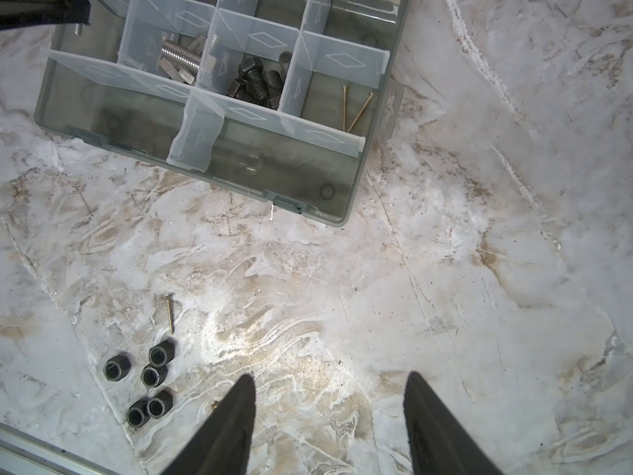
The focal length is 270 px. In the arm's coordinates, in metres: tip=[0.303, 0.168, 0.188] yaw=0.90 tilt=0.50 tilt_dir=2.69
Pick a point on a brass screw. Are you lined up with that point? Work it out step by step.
Brass screw: at (353, 122)
Where the gripper would land: (348, 294)
Error right in the image ~ 0.006 m
Error up in the image ~ 0.157 m
Image right, in the arm's axes = (cos(yaw), sin(yaw)) = (cos(0.90), sin(0.90)) = (0.622, 0.783)
Image up, in the arm's axes = (-sin(yaw), cos(yaw)) = (-0.783, 0.622)
Move = error right * image right + error up * image up = 0.006 * (0.622, 0.783) + 0.157 * (-0.783, 0.622) = (-0.119, 0.102) m
Goal = tip + move = (0.303, 0.168) + (-0.119, 0.102) = (0.184, 0.270) m
Length of the move = sqrt((-0.119)**2 + 0.102**2) = 0.157 m
Lined up (within 0.02 m)? 0.157 >= 0.02, so no
